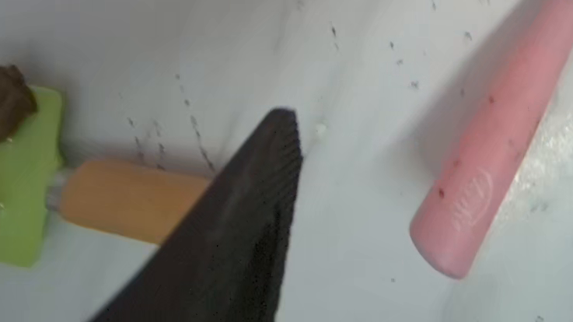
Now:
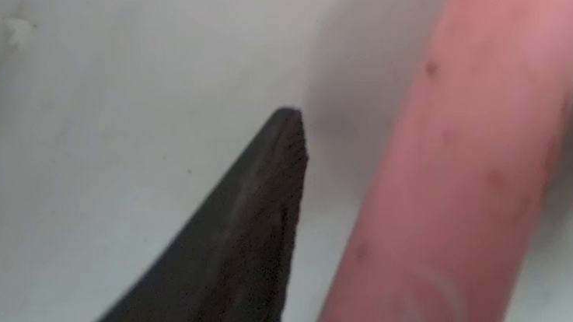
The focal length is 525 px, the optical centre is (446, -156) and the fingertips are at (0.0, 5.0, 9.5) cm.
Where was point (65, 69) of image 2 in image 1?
[341, 147]
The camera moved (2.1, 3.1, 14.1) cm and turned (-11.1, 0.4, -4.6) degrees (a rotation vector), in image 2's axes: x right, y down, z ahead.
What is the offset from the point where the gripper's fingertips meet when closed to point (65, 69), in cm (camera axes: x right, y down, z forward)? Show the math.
Same point in image 1: (341, 147)
Lens distortion: small
Without the rotation = (341, 147) rotated by (11.1, -0.4, 4.6) degrees = (328, 16)
Disparity in x = 328 - 65 = 263 px
Pixels from centre = 328 - 446 = -118 px
Depth = (focal length × move right - pixels from centre × move ahead) / disparity = (525 × 2.1 - (-118) × 14.1) / 263 = (1102.5 - (-1663.8)) / 263 = 2766.3 / 263 = 10.5 cm
Right of the camera ≈ -7.6 cm
Down from the camera ≈ 4.2 cm
From the fingertips = (right, down, depth) - fingertips = (-7.6, 4.2, 10.5) - (0.0, 5.0, 9.5) = (-7.6, -0.8, 1.0) cm
Would the fingertips close on that exact spot? no
